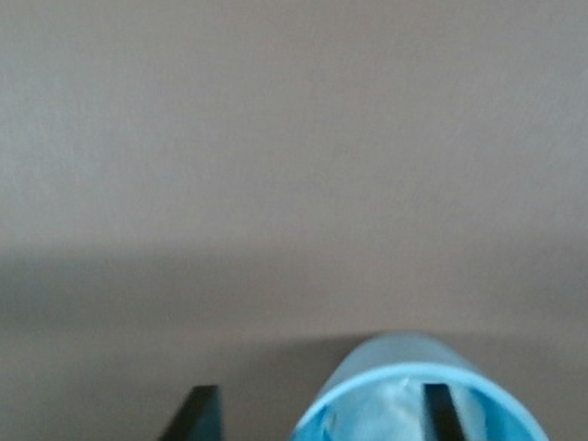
Estimate the distance from the camera to the point at (548, 259). Answer in cm.
around 22.1 cm
Estimate, in the real 3D scene, the distance from the point at (27, 8) to the point at (343, 296). Answer in cm.
around 17.5 cm
Checking: how far is the point at (36, 320) from my camera right now? Answer in cm.
around 25.0 cm
Under 60 cm from the camera, the point at (343, 296)? Reply YES or NO.
YES
What's the camera depth reading for the point at (448, 245)? Answer in cm.
around 22.6 cm
What's the length of the vector from the point at (448, 245) to the point at (59, 389)? Answer in cm.
around 16.9 cm
Depth reading at the point at (27, 8)? Answer in cm.
around 24.6 cm
